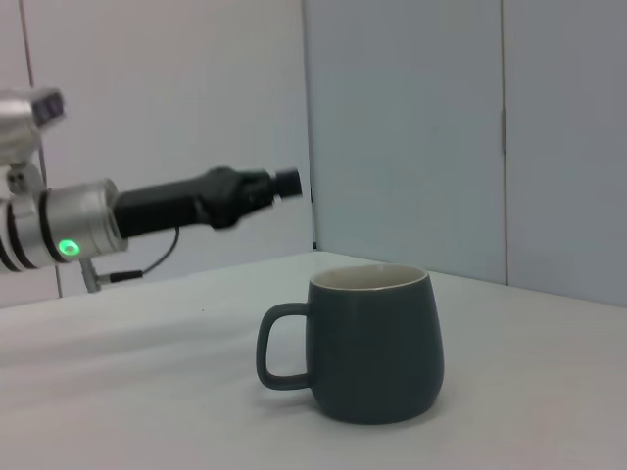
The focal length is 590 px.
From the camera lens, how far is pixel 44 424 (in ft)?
1.319

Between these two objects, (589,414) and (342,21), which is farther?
(342,21)

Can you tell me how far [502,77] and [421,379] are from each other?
0.407 metres

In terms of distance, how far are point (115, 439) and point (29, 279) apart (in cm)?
44.4

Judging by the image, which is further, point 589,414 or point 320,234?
point 320,234

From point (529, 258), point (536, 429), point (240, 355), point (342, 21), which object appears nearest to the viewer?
point (536, 429)

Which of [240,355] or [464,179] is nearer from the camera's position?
[240,355]

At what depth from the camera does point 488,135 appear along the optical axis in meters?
0.680

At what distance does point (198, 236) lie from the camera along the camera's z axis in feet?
2.860

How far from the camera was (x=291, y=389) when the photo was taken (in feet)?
1.322

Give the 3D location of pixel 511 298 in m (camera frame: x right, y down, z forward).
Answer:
(0.206, 0.066, 0.641)

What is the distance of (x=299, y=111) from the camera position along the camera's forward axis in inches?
37.73

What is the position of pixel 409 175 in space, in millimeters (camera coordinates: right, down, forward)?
(119, -82, 796)

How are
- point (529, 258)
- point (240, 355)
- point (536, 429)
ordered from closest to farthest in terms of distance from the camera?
point (536, 429) → point (240, 355) → point (529, 258)

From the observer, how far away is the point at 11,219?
1.471 ft

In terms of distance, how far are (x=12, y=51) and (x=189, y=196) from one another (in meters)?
0.396

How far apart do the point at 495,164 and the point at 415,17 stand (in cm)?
22.2

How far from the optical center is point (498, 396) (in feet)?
1.322

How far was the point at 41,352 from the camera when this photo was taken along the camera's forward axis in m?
0.560

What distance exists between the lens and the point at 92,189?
1.535 feet

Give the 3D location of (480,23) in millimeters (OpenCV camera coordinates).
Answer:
(179, -238, 670)

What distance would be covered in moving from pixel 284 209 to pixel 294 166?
0.071 m

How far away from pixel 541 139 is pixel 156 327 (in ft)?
1.462
